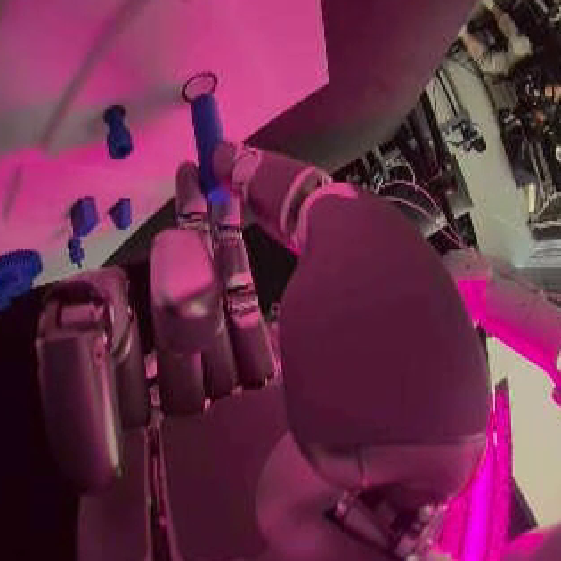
lens-to-spot at [161, 186] distance (cm) ... 20.6
range the spot at [93, 125] to the spot at [387, 93] (cm) ... 35.0
depth of the spot at [422, 38] (cm) ... 17.4
the spot at [93, 125] distance from viewpoint (cm) ... 9.4
